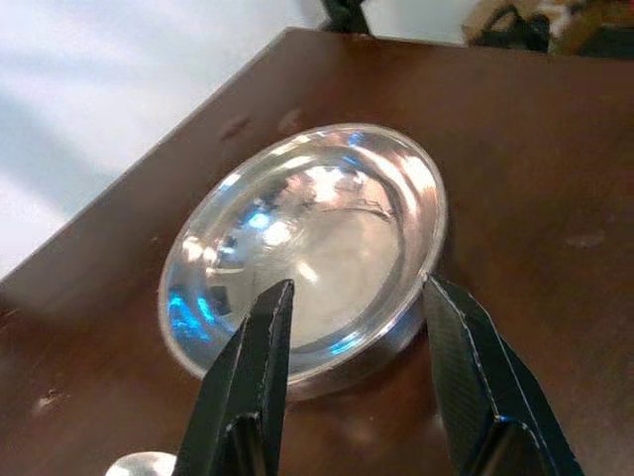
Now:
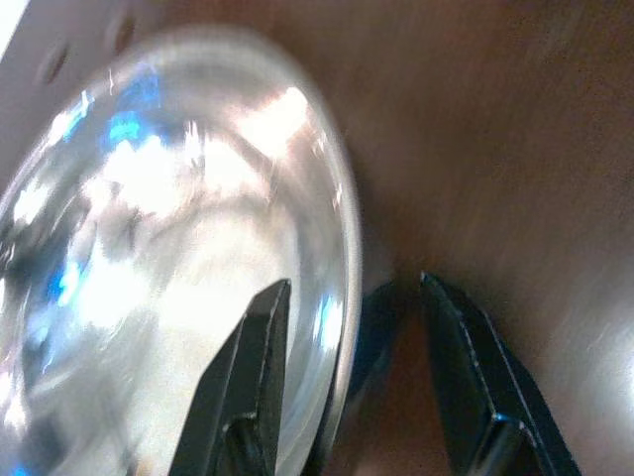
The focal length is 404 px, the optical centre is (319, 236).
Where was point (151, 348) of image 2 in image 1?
hidden
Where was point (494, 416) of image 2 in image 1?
on the gripper
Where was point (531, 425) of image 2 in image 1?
on the gripper
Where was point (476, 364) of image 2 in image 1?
on the gripper
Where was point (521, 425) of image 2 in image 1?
on the gripper
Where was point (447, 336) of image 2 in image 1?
on the gripper
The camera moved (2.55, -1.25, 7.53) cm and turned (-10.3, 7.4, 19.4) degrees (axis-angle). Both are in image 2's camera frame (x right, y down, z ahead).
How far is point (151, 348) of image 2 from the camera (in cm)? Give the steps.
Match in image 1: hidden, so can't triangulate
Depth ~ 15.5 cm
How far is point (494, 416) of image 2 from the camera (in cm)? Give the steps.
Match in image 1: it moves with the camera, so can't triangulate
Depth ~ 6.6 cm
